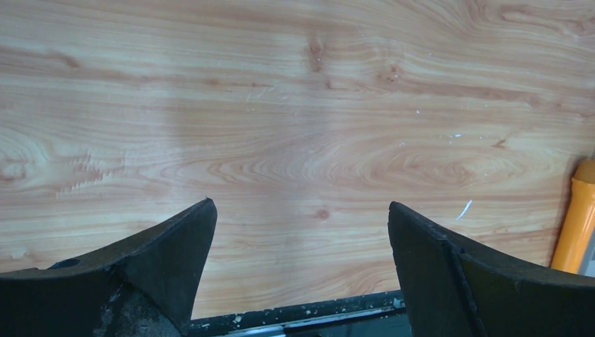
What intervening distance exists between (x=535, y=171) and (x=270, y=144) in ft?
1.298

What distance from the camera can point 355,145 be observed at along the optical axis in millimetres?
338

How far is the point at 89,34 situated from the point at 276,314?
1.107 feet

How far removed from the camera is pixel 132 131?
26.8cm

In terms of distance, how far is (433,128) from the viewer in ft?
1.198

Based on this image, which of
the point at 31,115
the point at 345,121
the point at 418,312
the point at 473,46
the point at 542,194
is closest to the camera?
the point at 418,312

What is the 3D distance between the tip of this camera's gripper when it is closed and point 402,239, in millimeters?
50

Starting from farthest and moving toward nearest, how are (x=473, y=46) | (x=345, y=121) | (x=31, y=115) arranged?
(x=473, y=46), (x=345, y=121), (x=31, y=115)

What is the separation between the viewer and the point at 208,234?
0.140 metres

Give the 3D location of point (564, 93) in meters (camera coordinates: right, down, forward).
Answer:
(0.365, -0.109, 0.418)

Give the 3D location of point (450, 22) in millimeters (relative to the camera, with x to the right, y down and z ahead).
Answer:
(166, -168, 338)

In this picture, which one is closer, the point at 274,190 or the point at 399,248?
the point at 399,248

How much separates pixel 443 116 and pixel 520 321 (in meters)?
0.344

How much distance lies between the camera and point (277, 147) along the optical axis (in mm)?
312

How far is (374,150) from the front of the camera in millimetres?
347

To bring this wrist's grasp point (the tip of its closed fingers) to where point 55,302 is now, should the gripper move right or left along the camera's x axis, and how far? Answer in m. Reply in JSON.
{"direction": "left", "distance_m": 0.042}

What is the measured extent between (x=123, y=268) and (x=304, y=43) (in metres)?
0.271

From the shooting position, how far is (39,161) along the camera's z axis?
0.826ft

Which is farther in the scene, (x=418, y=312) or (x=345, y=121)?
(x=345, y=121)

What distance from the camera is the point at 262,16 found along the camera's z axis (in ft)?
0.911

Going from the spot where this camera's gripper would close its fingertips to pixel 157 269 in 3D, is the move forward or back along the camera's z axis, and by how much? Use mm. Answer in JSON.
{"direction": "back", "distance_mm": 59}

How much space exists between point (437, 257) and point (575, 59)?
0.489 m

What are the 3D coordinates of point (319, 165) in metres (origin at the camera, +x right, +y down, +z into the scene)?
(0.018, -0.007, 0.331)

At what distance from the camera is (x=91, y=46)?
244mm

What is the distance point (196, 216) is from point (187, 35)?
8.03 inches

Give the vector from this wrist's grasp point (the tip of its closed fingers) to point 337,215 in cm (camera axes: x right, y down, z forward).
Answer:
(4.2, 3.3, 20.3)

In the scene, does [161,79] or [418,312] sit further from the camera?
[161,79]
